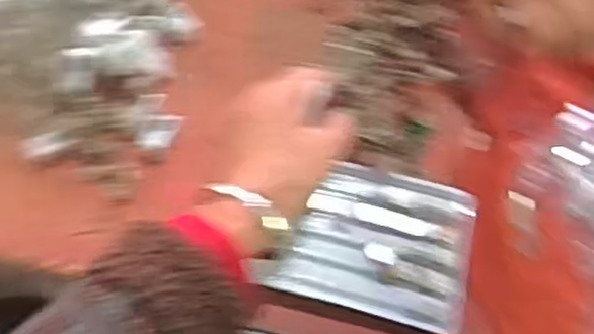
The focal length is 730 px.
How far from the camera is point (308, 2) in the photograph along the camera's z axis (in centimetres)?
54.3

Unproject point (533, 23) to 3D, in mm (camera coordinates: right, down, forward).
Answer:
(150, -92, 477)

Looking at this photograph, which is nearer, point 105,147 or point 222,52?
point 105,147

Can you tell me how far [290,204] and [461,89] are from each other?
190 mm

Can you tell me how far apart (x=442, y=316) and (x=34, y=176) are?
0.902ft

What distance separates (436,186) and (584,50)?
0.13m

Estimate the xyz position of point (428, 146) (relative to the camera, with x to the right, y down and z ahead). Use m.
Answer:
(0.089, -0.015, 0.512)

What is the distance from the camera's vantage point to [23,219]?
464mm

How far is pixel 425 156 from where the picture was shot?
50.8cm

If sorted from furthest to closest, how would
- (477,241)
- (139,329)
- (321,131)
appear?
1. (477,241)
2. (321,131)
3. (139,329)

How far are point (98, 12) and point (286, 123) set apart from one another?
0.531 ft

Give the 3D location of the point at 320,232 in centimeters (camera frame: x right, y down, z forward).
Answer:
(1.4, 4.1, 47.3)

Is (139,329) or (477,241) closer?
(139,329)

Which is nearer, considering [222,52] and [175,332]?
[175,332]

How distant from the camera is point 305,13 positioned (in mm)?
543

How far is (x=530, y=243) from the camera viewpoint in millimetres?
503

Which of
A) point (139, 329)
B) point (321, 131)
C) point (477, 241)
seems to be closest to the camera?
point (139, 329)

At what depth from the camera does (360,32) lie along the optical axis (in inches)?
21.04

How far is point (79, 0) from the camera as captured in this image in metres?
0.48

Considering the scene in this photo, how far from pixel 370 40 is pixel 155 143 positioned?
0.17 meters

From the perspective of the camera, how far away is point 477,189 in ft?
1.65

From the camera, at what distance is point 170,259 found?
0.36m

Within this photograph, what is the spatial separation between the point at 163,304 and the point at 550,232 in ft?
0.92
